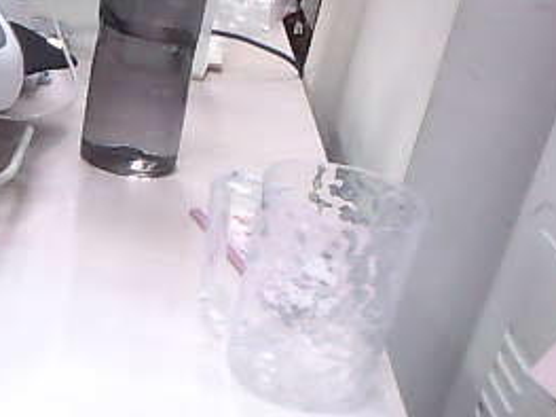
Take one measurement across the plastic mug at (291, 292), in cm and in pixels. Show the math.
Actual size ≈ 11.6 cm
Edges: (259, 395), (332, 163)
Size in the image = √((332 - 259)² + (395 - 163)²) = 243 px
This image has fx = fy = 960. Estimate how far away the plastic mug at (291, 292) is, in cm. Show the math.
Distance from the camera = focal length · actual size / size in the image = 960 · 11.6 / 243 = 45.8 cm
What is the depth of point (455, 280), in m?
0.696
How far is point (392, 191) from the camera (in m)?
0.453
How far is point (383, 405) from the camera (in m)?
0.470
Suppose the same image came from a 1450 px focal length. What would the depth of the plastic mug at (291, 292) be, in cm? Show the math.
Distance from the camera = focal length · actual size / size in the image = 1450 · 11.6 / 243 = 69.2 cm
